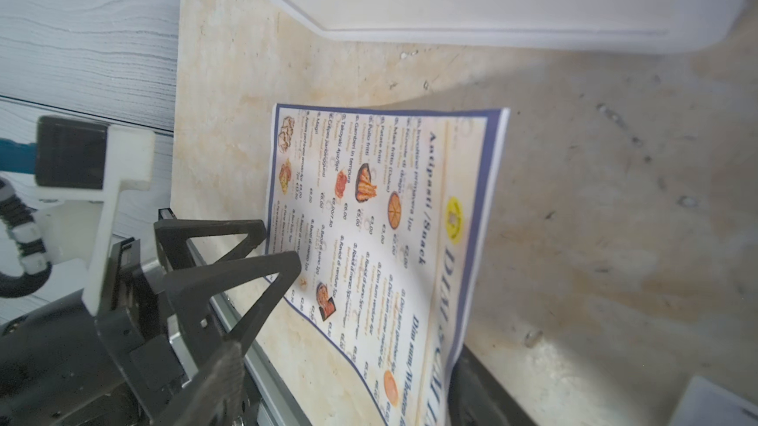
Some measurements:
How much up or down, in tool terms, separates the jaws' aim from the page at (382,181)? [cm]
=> up 2.1 cm
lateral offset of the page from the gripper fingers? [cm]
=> right 1.8 cm
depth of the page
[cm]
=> 14.9 cm
